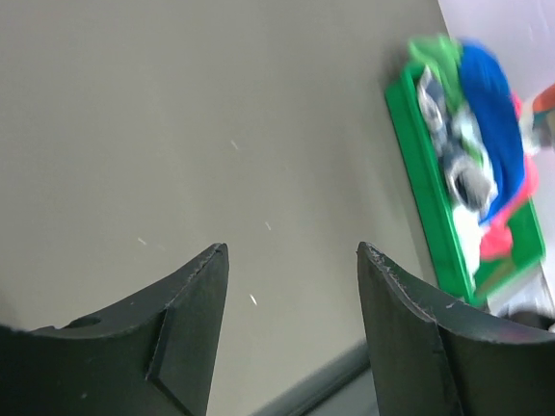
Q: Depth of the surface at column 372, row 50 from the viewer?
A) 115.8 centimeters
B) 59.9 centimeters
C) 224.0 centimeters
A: B
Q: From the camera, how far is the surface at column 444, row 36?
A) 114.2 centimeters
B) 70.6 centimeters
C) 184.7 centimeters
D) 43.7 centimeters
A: B
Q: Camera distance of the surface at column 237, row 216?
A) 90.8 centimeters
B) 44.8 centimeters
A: B
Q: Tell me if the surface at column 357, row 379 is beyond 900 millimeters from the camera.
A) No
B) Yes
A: A
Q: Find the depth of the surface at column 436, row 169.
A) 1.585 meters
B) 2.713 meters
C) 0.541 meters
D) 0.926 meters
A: C
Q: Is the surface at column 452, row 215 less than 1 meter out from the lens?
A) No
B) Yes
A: B
